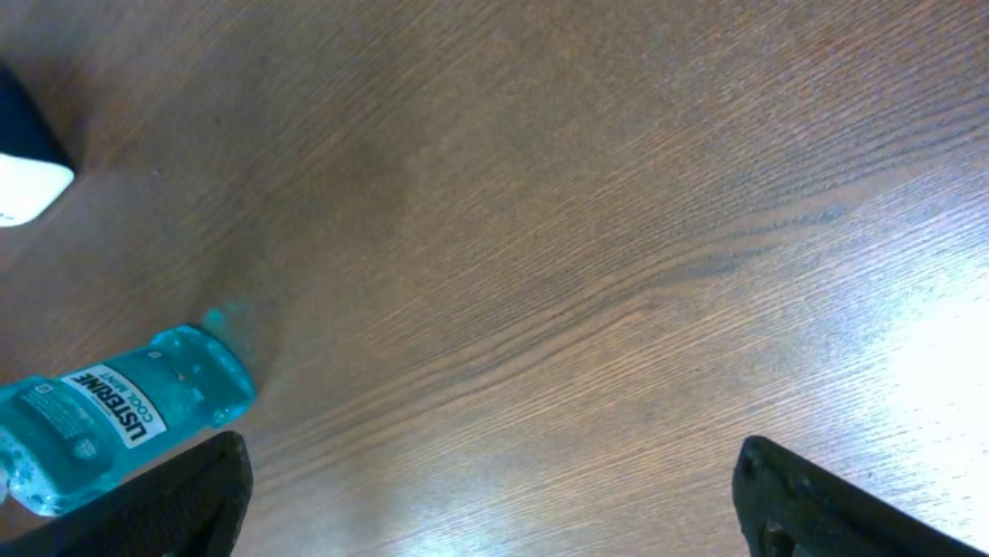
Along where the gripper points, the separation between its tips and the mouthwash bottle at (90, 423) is 5.5 inches.
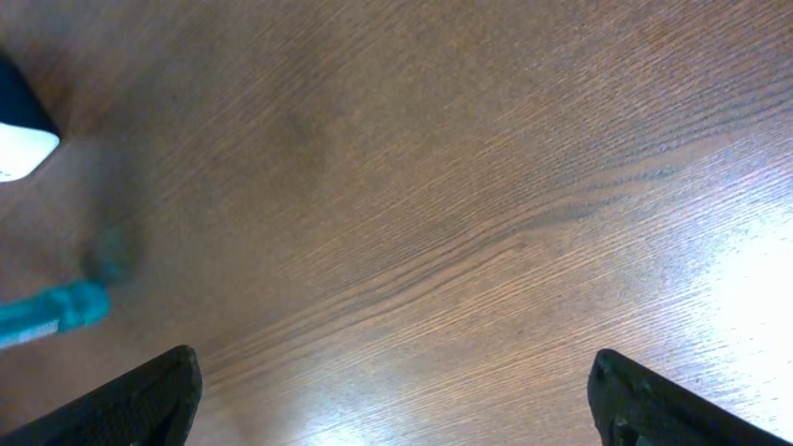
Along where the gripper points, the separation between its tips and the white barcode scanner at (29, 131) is 10.6 inches.
